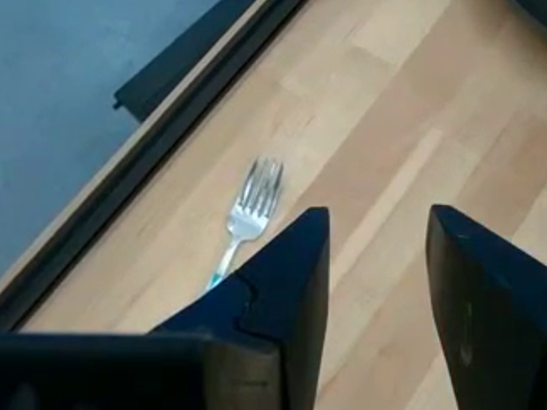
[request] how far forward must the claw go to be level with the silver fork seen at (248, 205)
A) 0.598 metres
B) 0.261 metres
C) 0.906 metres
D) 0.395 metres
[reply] B
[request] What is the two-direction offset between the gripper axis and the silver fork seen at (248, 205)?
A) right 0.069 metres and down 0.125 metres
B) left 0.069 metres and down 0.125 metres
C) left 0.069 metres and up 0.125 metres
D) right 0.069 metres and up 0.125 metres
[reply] B
